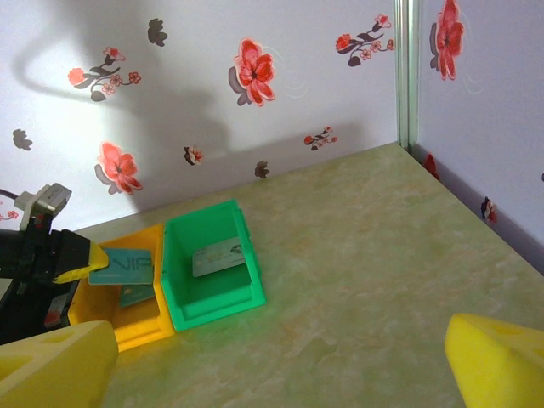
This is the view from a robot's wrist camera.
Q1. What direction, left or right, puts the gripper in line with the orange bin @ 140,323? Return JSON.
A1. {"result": "left"}

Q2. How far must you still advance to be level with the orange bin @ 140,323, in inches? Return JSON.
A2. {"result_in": 9.7}

